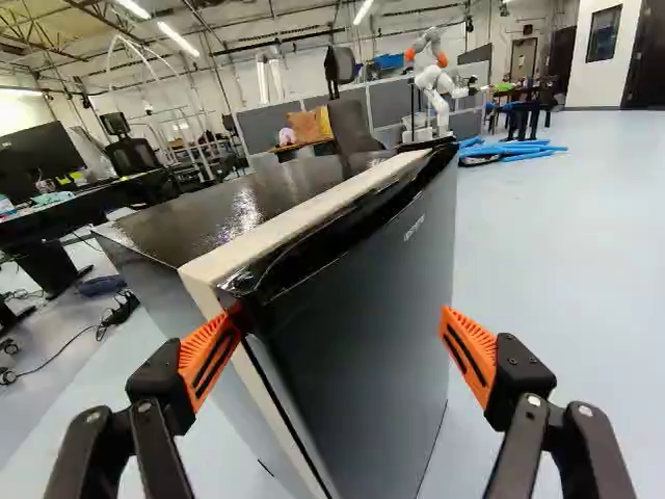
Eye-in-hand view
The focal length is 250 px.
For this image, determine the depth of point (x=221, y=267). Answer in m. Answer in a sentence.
It's 0.172 m away.
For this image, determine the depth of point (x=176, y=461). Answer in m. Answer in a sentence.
It's 0.084 m away.
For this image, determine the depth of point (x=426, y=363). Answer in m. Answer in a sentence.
It's 0.486 m away.
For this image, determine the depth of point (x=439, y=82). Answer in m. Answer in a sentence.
It's 2.641 m away.
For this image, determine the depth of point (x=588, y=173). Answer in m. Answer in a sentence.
It's 2.397 m away.
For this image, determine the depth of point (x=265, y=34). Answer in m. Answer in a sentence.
It's 5.712 m away.
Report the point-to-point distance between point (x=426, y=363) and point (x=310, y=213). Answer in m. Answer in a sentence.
I get 0.401 m.
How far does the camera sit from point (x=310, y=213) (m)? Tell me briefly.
Somewhere near 0.237 m.
